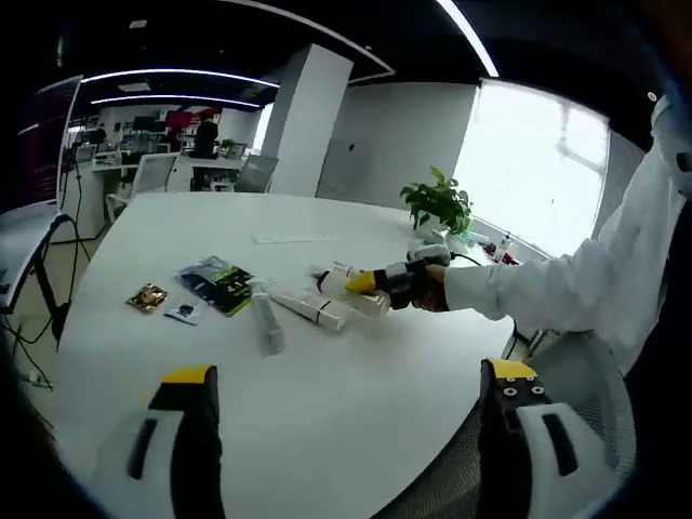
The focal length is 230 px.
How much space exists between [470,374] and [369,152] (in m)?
3.51

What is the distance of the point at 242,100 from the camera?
4.26 meters

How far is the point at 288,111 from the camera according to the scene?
2372mm

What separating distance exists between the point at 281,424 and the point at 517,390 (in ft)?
0.71

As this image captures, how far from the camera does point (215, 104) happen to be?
3.95 meters

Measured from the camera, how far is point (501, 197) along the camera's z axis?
2057 millimetres

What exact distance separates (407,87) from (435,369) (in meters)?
3.69

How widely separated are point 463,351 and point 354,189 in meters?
3.47

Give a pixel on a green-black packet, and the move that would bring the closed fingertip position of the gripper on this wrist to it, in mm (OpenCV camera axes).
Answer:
(215, 283), offset (-232, -6, 220)

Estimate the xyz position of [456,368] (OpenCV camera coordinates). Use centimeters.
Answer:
(18.0, 18.5, 32.2)

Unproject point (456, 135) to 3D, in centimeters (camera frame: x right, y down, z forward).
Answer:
(130.3, -150.7, 227.4)

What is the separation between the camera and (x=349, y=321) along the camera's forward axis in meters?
0.38

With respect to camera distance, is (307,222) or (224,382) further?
(307,222)

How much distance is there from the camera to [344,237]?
768 millimetres

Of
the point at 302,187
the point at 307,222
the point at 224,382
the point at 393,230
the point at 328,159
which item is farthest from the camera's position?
the point at 328,159

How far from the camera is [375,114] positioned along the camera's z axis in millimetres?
3118

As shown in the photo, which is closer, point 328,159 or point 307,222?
point 307,222

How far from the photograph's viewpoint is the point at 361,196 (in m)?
3.48
